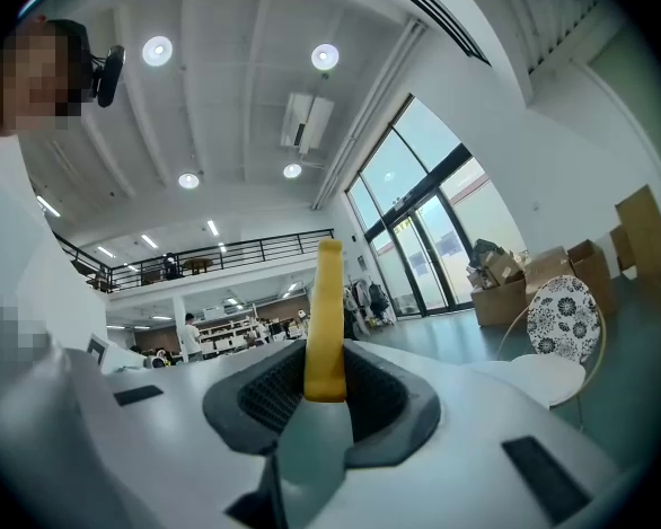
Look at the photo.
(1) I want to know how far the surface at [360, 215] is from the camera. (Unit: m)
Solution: ~5.20m.
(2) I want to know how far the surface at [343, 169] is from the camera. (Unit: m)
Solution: ~4.76m.
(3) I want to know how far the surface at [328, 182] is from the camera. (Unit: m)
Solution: ~5.16m.
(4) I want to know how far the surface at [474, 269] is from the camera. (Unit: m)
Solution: ~2.16m.
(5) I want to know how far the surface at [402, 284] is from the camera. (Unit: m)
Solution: ~4.27m.
